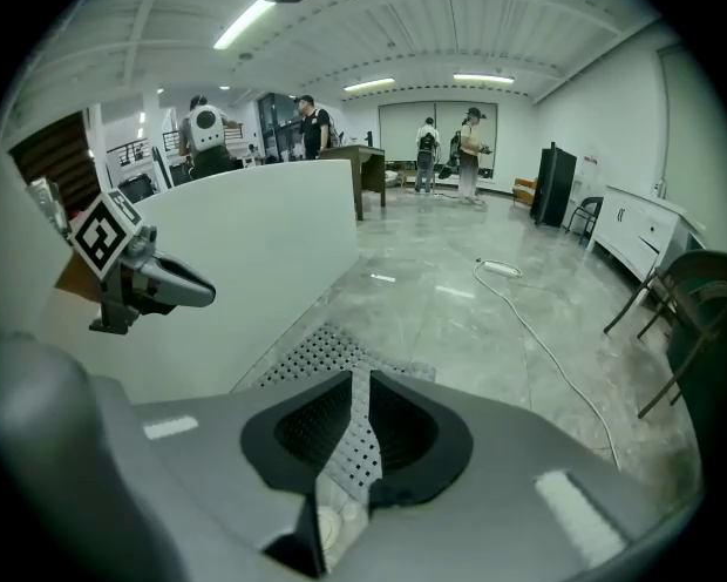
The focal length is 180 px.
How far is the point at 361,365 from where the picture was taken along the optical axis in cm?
51.4

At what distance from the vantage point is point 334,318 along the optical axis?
2.248 ft

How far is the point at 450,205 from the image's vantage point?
7.411ft

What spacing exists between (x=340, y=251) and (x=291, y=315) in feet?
1.33

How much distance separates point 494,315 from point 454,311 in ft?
0.57

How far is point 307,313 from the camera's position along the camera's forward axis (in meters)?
0.72

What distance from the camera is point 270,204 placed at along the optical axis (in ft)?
1.49

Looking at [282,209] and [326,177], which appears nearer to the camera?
[282,209]

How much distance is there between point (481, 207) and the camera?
227.0 centimetres

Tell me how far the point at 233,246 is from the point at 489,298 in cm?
97.2

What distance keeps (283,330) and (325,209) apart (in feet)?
1.70

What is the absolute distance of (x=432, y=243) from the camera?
1199 millimetres

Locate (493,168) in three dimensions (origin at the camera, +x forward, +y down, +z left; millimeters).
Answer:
(3535, -3318, -3573)

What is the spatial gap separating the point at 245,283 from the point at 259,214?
7.98 inches

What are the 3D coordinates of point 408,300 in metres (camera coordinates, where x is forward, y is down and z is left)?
(0.737, 0.043, -0.193)

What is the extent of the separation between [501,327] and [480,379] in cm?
25.4

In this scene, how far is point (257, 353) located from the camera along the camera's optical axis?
0.53m

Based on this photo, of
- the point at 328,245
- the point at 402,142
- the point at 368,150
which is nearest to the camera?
the point at 328,245

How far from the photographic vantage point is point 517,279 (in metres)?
0.79

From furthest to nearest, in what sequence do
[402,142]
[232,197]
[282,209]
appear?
[402,142] → [282,209] → [232,197]

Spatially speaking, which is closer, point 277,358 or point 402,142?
point 277,358

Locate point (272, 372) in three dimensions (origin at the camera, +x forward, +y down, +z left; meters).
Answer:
(0.447, 0.234, 0.257)

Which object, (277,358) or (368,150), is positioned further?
(368,150)
